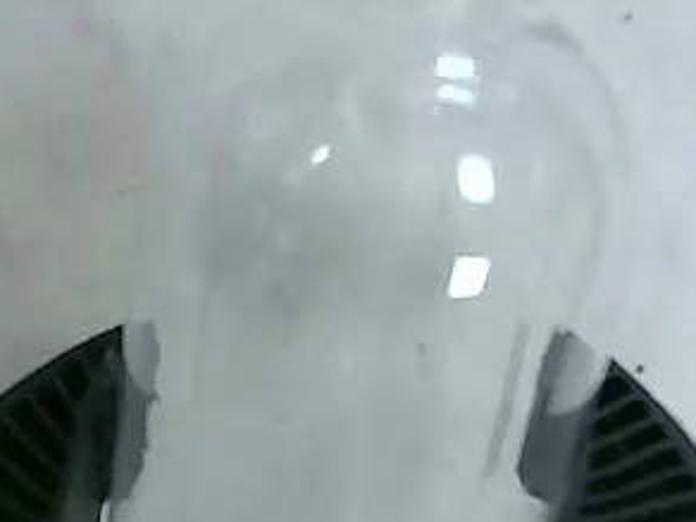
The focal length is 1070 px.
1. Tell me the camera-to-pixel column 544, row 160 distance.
13.2 centimeters
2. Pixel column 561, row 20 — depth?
13.4 centimeters
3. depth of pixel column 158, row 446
13.2 centimeters
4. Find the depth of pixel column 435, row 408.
13.4 centimeters
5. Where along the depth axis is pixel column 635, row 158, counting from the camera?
14.2 centimeters
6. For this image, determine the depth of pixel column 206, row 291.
12.9 centimeters
